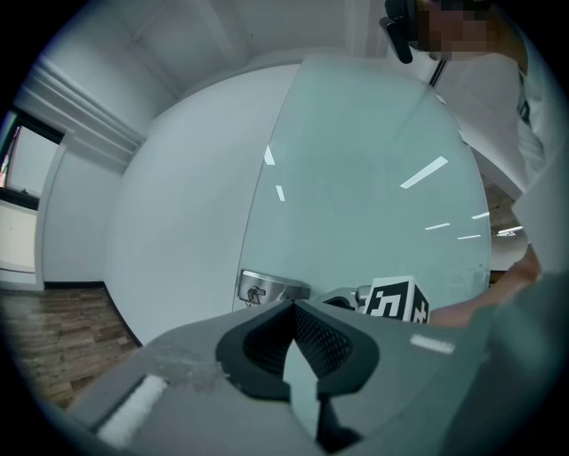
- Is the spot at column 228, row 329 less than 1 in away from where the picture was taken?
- No.
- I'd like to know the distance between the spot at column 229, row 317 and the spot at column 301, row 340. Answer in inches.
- It comes to 2 in.
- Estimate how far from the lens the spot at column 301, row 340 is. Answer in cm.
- Approximately 8 cm.
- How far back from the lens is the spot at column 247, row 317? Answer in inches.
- About 3 in from the camera.
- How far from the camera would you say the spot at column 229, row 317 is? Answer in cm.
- Close to 7 cm.
